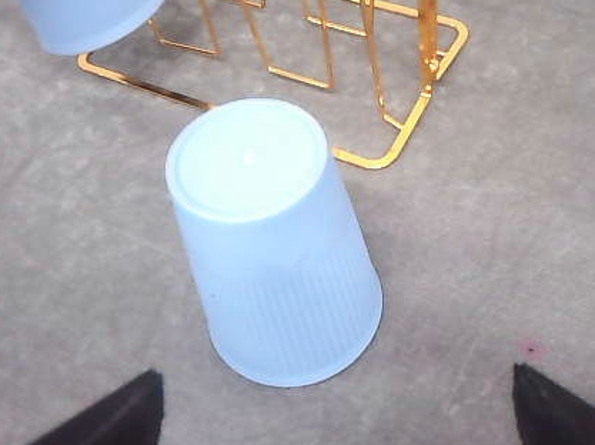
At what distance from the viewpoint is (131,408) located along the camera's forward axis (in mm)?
108

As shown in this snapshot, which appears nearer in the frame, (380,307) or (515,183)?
(380,307)

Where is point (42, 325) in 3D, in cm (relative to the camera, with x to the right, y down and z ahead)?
(-12.4, 5.1, 32.4)

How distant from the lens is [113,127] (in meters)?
0.399

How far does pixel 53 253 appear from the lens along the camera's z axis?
1.147ft

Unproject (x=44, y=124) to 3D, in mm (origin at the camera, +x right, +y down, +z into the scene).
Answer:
(-154, -60, 409)

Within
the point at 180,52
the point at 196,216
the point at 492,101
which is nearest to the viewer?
the point at 196,216

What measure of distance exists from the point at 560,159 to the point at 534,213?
0.039 meters

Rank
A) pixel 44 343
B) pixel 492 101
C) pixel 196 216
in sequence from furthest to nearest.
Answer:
1. pixel 492 101
2. pixel 44 343
3. pixel 196 216

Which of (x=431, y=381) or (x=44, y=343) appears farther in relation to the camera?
(x=44, y=343)

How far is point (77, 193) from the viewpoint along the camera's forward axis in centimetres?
37.2

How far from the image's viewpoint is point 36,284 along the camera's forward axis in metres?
0.339

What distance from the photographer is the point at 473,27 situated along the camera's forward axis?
0.403 m

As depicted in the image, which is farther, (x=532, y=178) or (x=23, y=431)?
(x=532, y=178)

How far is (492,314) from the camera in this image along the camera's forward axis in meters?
0.290

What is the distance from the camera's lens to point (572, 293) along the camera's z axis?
11.39 inches

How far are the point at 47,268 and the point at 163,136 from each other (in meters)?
0.101

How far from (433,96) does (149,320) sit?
202mm

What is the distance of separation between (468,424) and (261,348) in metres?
0.091

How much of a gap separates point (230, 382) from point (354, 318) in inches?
2.57

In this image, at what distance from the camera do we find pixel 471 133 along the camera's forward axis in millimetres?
353

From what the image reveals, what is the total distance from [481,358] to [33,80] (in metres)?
0.334

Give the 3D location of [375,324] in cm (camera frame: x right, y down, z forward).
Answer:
(3.6, 4.7, 29.2)
